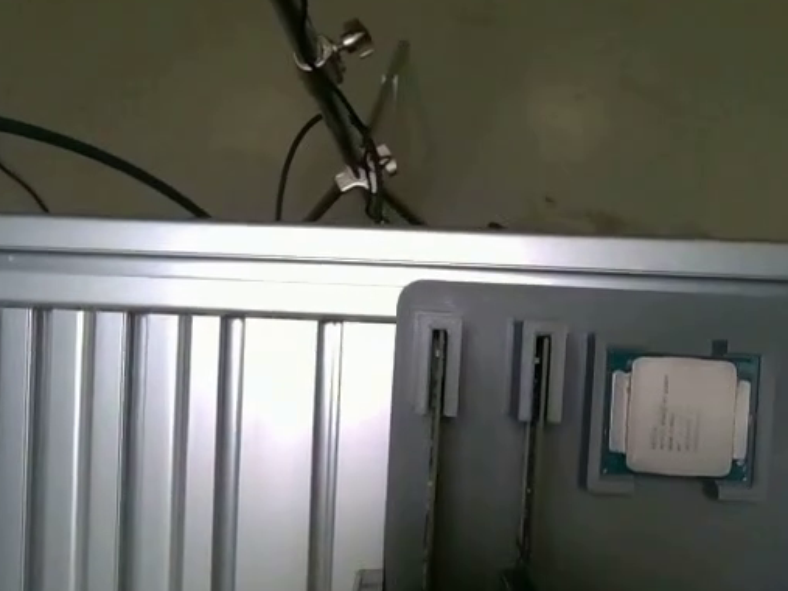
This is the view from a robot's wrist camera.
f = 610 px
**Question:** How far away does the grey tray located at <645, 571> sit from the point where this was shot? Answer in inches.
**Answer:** 9.1 in

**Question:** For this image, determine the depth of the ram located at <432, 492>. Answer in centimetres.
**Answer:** 22.5 cm

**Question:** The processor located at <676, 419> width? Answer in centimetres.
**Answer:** 4.9 cm

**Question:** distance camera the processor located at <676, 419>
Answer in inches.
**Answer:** 8.6 in

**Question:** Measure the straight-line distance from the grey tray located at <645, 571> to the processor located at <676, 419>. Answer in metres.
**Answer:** 0.061 m

